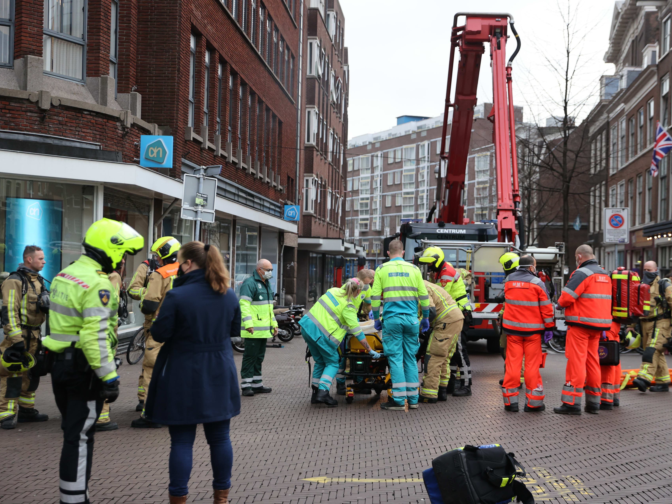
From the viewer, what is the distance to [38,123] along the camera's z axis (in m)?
11.1

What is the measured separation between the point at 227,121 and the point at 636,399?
13.9 meters

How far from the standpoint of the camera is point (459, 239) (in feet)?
52.2

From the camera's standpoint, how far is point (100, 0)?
12.5 metres

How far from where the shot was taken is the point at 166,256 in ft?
24.3

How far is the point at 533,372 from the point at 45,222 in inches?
316

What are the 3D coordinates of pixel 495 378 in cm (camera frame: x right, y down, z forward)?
(257, 205, 1120)

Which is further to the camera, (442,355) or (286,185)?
(286,185)

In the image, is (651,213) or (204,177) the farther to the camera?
(651,213)

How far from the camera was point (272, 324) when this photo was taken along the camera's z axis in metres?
9.32

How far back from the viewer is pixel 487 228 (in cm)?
1584

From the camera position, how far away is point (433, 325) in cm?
888

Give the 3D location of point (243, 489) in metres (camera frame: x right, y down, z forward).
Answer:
(-0.68, 1.73, 5.10)

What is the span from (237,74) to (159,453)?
53.4ft

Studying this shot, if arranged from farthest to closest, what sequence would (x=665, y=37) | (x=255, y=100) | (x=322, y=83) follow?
(x=322, y=83), (x=665, y=37), (x=255, y=100)

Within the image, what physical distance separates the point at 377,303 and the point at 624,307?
3.32 meters

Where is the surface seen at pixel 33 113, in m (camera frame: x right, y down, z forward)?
(-4.75, -2.17, 11.00)

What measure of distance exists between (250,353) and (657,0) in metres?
30.2

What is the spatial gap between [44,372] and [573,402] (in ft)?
19.5

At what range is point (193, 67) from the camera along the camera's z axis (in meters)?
16.9

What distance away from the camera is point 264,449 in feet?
20.8

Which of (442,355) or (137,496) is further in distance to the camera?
(442,355)

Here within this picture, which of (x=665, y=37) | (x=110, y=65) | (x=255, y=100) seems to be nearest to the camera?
(x=110, y=65)
